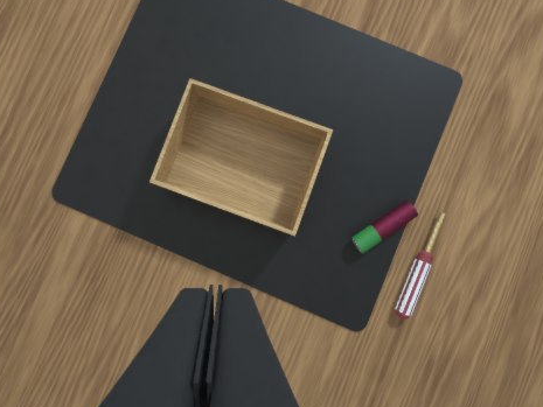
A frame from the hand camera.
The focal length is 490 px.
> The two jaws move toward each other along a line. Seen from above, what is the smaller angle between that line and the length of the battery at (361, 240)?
About 35 deg.
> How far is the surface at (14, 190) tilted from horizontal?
About 0 deg.
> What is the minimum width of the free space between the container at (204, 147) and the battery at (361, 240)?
About 0.06 m.
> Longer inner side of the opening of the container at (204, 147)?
About 0.13 m.
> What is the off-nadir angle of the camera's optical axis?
About 1 deg.
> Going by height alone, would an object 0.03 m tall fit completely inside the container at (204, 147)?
Yes.
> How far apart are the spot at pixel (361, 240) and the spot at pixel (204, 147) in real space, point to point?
About 0.17 m.
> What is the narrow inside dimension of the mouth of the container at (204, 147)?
About 0.09 m.
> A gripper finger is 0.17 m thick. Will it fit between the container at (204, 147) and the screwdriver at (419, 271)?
No.
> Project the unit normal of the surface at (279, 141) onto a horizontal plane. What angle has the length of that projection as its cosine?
About 90 deg.
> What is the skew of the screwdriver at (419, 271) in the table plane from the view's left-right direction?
About 66 deg.
